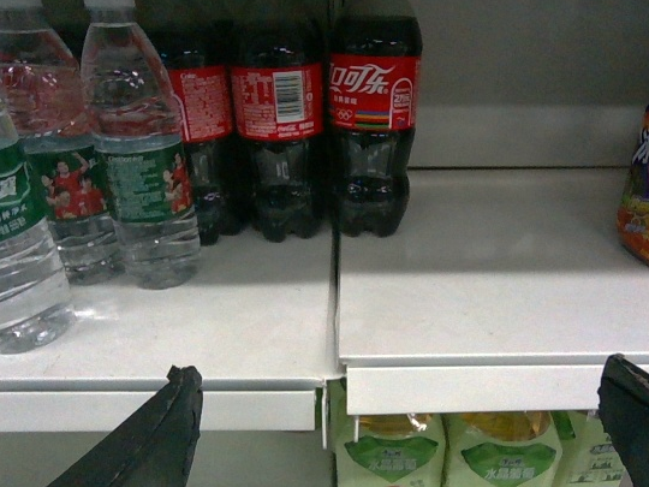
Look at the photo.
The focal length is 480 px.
estimated depth of the point at (94, 219):
39.1 centimetres
the point at (261, 227) observed depth:
47.1 centimetres
the point at (81, 143) z distance from camera:
36.5 centimetres
the point at (167, 333) distance from the point at (405, 188):
24.5 centimetres
nearer item, the point at (405, 188) vs the point at (167, 333):
the point at (167, 333)
the point at (24, 337) observed depth:
33.3 centimetres
camera depth of the point at (359, 170):
43.3 centimetres
the point at (94, 219)–the point at (359, 170) distance:
22.1 centimetres
